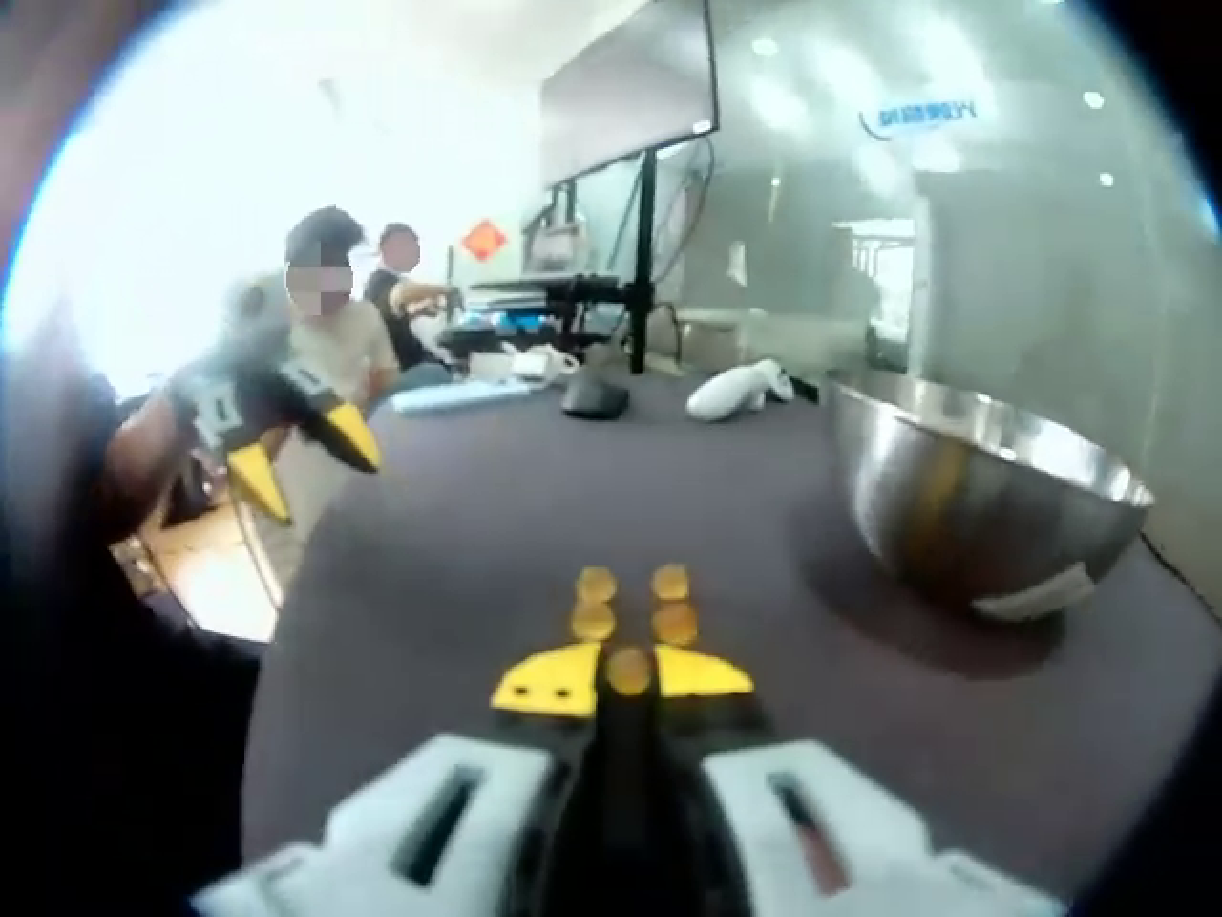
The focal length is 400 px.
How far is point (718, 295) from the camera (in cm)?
95.2
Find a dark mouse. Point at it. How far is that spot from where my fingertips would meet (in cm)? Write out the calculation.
Where the fingertips would meet: at (660, 626), depth ~ 12.8 cm
Dark mouse: at (596, 400), depth ~ 39.8 cm
Ahead = object depth - fingertip depth = 39.8 - 12.8 = 27.0 cm
Right of the fingertips ~ -4.1 cm
Down from the fingertips ~ -11.8 cm
Total distance = sqrt(ahead**2 + right**2 + down**2) = sqrt(27.0**2 + (-4.1)**2 + (-11.8)**2) = 29.7 cm
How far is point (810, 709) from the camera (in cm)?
10.6
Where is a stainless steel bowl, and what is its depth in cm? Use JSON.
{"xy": [965, 459], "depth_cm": 9.0}
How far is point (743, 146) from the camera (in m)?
0.716
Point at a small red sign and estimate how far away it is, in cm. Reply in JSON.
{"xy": [485, 239], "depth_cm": 328.0}
